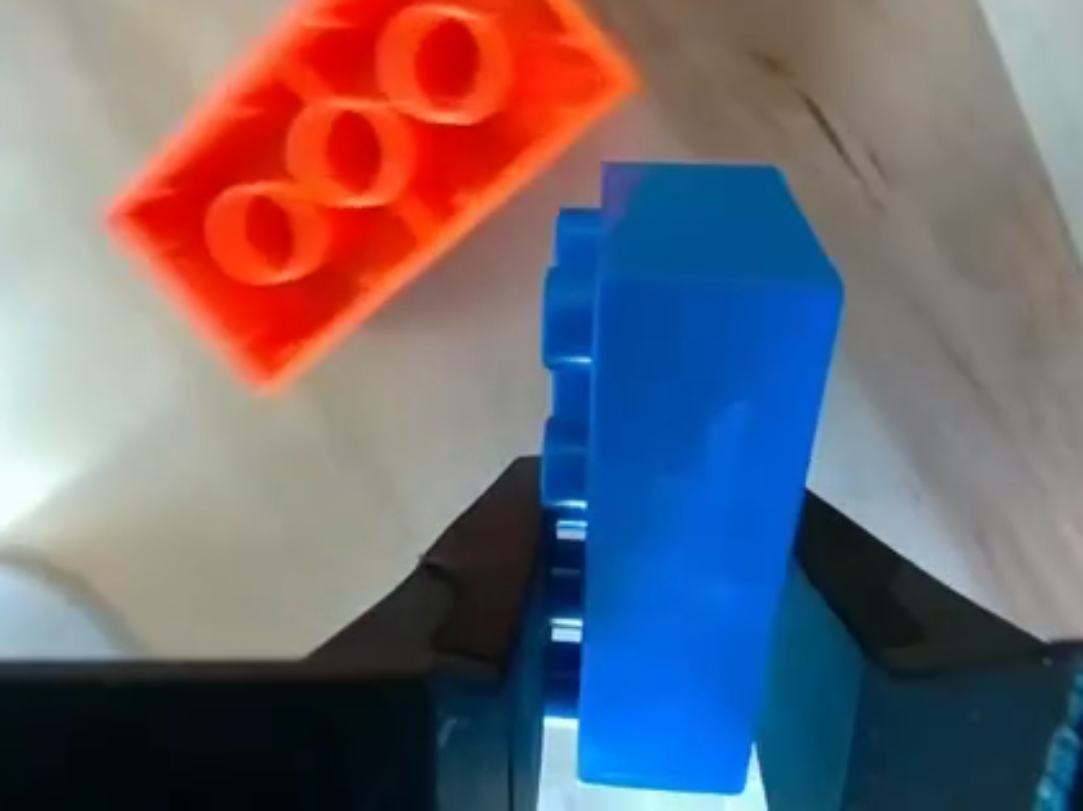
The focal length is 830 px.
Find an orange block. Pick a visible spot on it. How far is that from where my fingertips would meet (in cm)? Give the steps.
Where the fingertips would meet: at (642, 502), depth ≈ 11.0 cm
Orange block: at (437, 70), depth ≈ 10.0 cm
Forward = object depth − fingertip depth = 10.0 − 11.0 = -1.0 cm
Right of the fingertips ≈ -2.5 cm
Down from the fingertips ≈ -5.4 cm
Straight-line distance = √(forward² + right² + down²) = √((-1.0)² + (-2.5)² + (-5.4)²) = 6.0 cm
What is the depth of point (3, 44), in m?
0.128
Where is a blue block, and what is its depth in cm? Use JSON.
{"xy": [694, 360], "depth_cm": 6.7}
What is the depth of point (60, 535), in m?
0.158
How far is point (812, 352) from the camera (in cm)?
6.5
